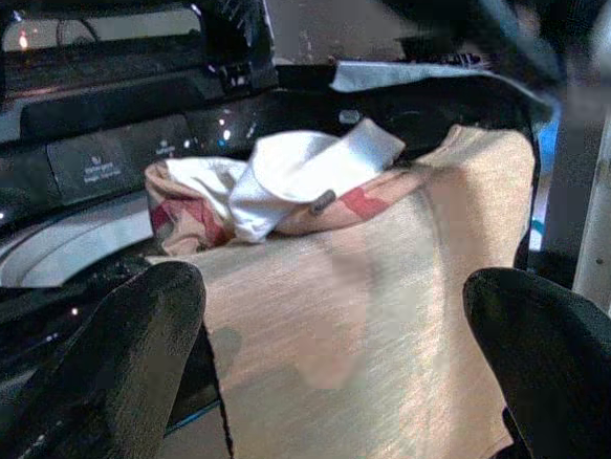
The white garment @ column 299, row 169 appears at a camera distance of 25.9 centimeters.
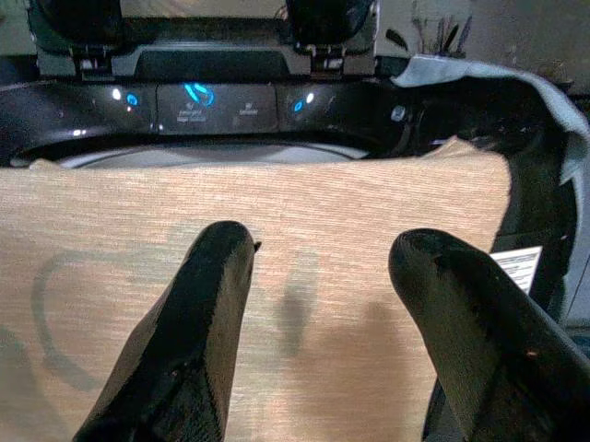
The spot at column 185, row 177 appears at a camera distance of 19.2 centimeters.
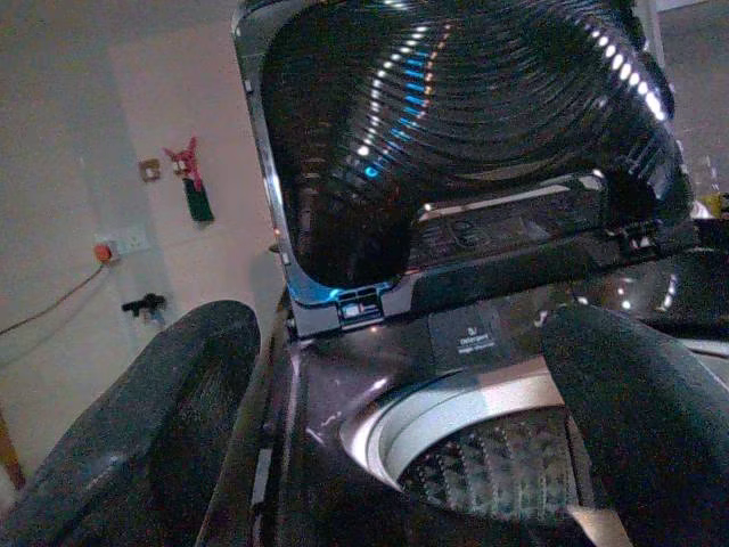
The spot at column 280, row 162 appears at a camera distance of 52.5 centimeters.
